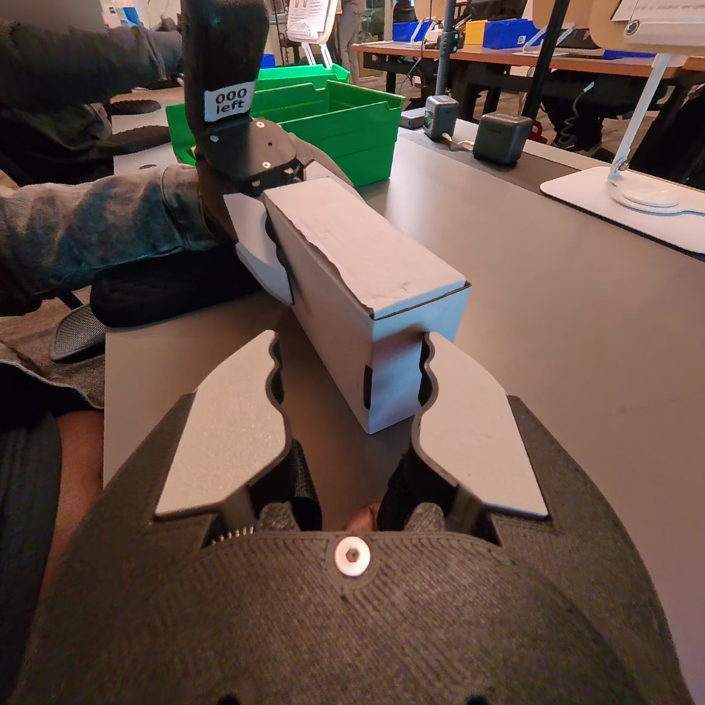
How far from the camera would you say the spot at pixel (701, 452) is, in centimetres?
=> around 18.4 centimetres
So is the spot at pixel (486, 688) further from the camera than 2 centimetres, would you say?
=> yes
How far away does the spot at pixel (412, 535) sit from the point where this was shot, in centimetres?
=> around 5.3 centimetres
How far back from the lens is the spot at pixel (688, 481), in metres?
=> around 0.173 metres
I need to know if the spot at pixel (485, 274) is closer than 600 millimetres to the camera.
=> yes
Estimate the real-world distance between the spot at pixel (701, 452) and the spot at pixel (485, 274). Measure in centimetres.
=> around 20.8 centimetres
